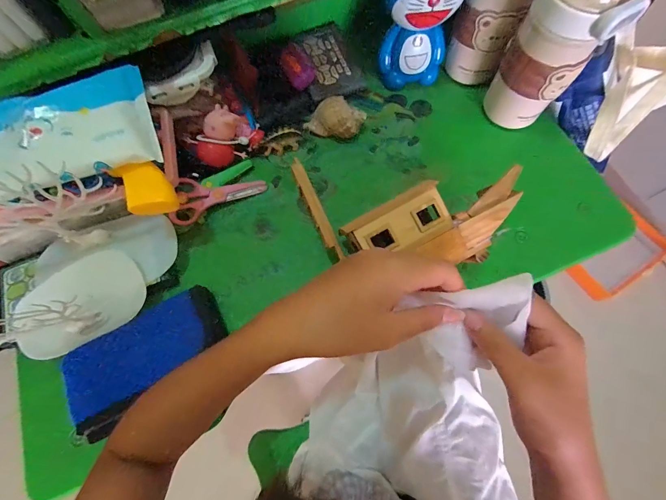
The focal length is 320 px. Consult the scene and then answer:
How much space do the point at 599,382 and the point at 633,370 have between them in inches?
7.96

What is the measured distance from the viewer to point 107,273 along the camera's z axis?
35.6cm

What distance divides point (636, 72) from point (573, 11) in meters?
0.310

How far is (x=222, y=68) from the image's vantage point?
0.396m

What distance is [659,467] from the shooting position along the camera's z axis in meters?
1.237

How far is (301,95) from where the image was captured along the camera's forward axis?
453mm

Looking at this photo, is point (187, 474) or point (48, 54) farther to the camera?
point (187, 474)

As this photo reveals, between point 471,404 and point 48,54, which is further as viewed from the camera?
point 471,404

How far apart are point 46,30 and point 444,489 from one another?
0.637 meters

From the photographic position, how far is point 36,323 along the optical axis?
0.290 m

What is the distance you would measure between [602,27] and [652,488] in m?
1.881

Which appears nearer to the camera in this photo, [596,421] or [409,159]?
[409,159]

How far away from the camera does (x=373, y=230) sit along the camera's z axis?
0.314 meters

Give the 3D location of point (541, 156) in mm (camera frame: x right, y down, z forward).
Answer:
(280, -125, 430)

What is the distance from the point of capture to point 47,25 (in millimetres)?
300

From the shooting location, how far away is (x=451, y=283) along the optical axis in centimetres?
21.1

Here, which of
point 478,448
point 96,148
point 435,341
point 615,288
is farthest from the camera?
point 615,288

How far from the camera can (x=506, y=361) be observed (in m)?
0.210

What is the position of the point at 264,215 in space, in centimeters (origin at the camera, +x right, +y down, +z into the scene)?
(-8.9, -4.4, 41.4)

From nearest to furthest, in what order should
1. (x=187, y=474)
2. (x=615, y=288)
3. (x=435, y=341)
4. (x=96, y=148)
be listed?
(x=435, y=341) → (x=96, y=148) → (x=187, y=474) → (x=615, y=288)

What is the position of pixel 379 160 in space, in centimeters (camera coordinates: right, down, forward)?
(6.3, -12.1, 43.1)

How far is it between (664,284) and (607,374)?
0.511m

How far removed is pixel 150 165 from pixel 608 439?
6.432 feet
